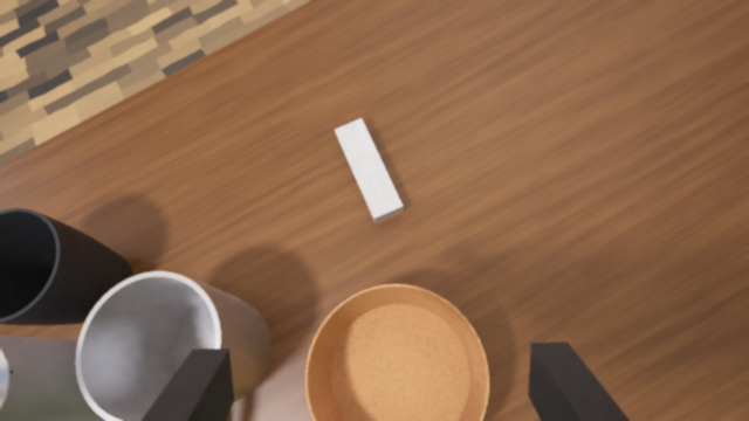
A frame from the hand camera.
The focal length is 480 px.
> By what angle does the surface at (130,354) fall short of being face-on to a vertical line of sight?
~89°
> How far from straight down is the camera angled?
~19°
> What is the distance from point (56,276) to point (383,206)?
~21.6 cm
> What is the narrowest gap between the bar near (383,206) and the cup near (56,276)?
~18.9 cm
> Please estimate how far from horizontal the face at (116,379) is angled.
~90°
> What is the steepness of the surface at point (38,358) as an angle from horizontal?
~90°
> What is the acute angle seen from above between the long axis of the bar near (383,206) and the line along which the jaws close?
~68°
